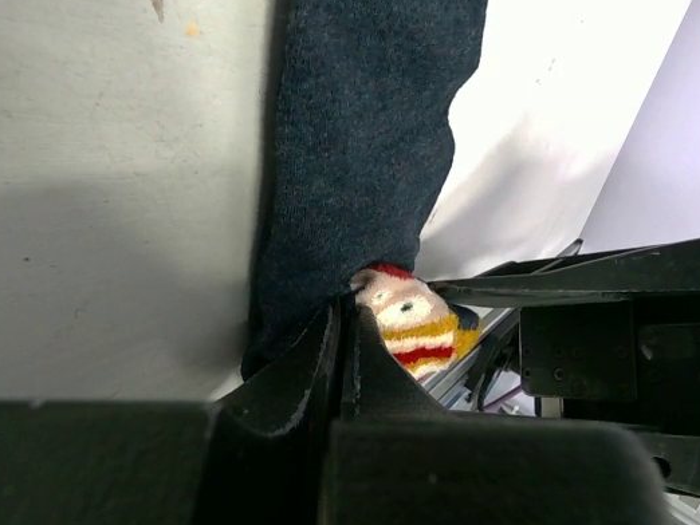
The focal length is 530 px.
Checking: how far is point (x=563, y=340) from my camera right now in millimeters? Leave out the unit. -> 225
Can you tell me whether point (x=54, y=189) or point (x=368, y=31) is closer to the camera? -> point (x=54, y=189)
What's the camera depth reading for point (x=187, y=64) in millimeters? Leave out the unit. -> 88
Estimate the distance between the camera and point (x=398, y=324). Report lengths in millimeters. Leave out the unit. -> 157
Please determine how far apart point (x=187, y=64) and point (x=368, y=31) are. Report lengths in millimeters. Leave out the unit. -> 47
quick check: point (x=270, y=143) or point (x=225, y=31) closer to cam? -> point (x=225, y=31)
need distance point (x=225, y=31) to point (x=270, y=143)
Report lengths in millimeters. Leave out the unit. -> 28
